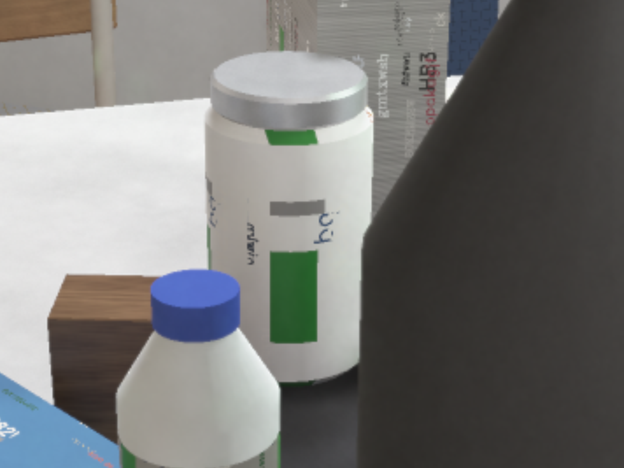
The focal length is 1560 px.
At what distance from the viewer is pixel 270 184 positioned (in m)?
0.686

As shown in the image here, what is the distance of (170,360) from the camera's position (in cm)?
52.2

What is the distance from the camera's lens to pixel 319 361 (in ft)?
2.378

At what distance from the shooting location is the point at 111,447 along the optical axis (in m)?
0.614

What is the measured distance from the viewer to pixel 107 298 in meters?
0.665

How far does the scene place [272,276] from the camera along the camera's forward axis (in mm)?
704

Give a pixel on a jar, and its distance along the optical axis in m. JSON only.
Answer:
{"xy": [291, 205], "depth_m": 0.690}
